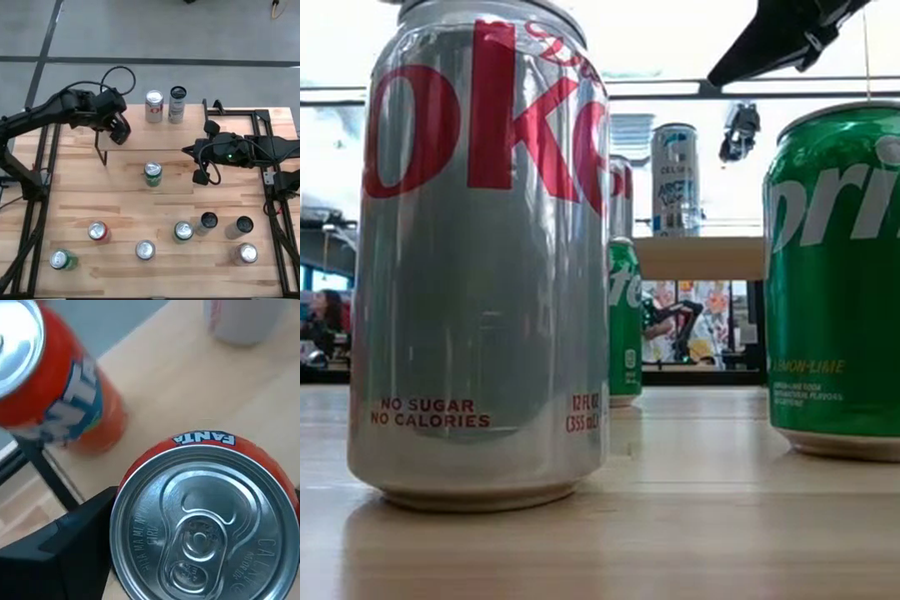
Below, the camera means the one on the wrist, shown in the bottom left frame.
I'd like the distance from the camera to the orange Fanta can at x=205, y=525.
8.1 centimetres
